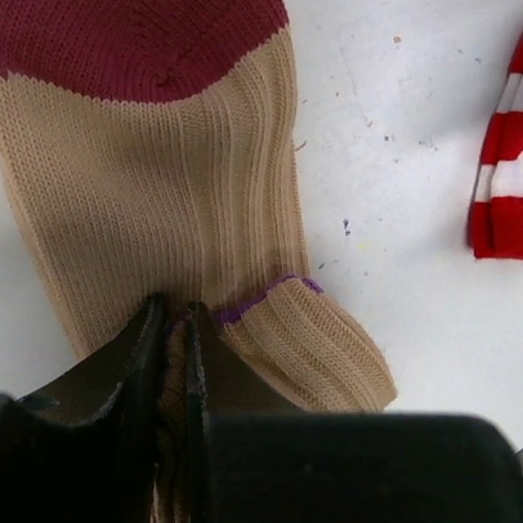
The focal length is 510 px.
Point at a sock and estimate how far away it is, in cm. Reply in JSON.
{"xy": [134, 68], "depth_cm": 11.6}
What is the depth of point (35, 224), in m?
0.121
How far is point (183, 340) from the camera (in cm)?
13.3
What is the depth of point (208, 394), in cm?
8.1
